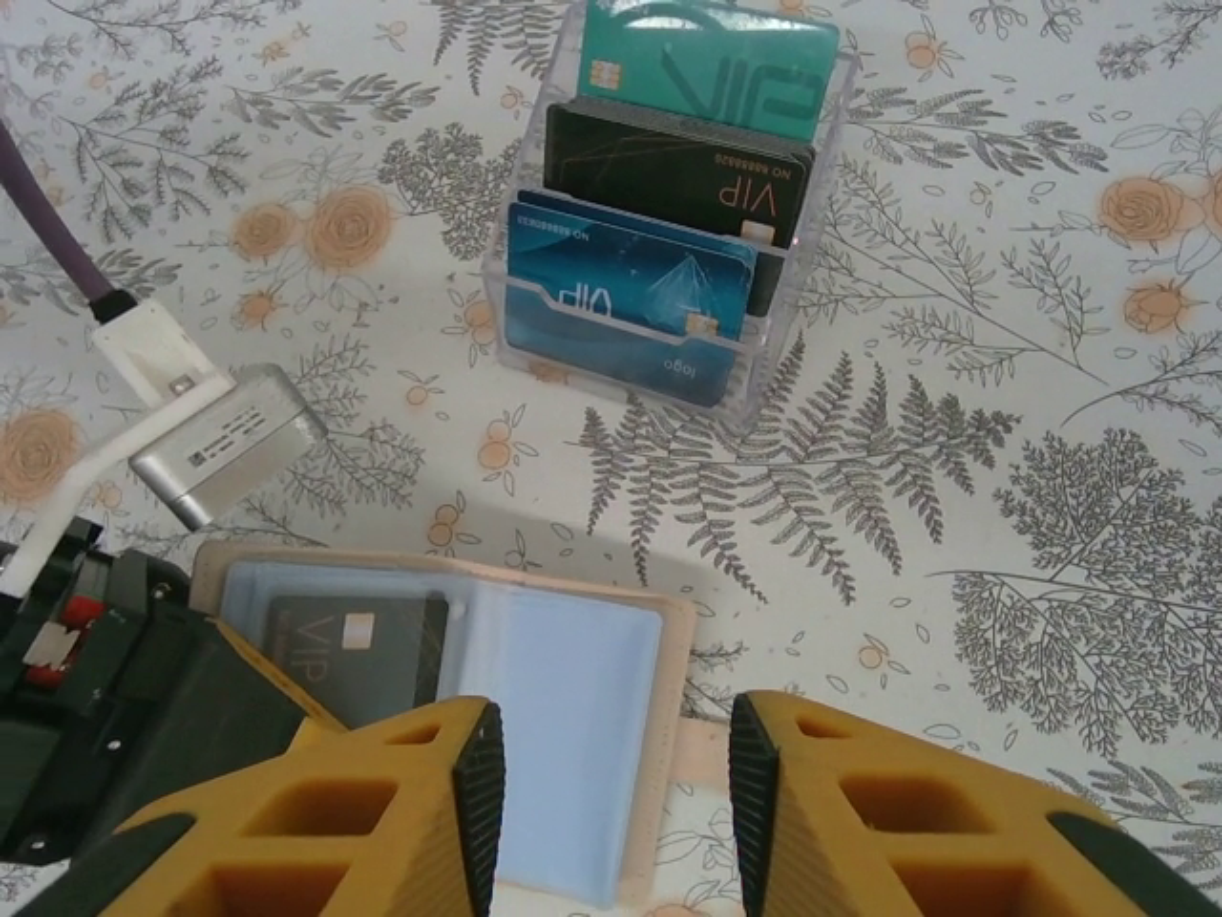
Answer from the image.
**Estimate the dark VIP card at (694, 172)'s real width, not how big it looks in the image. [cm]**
Around 3.3 cm across.

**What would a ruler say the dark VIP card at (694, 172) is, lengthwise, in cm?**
About 9.0 cm, I think.

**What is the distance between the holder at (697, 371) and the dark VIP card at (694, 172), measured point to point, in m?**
It comes to 0.066 m.

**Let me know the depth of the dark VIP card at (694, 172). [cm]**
The dark VIP card at (694, 172) sits about 24.9 cm away.

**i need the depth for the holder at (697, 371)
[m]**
Roughly 0.264 m from the viewpoint.

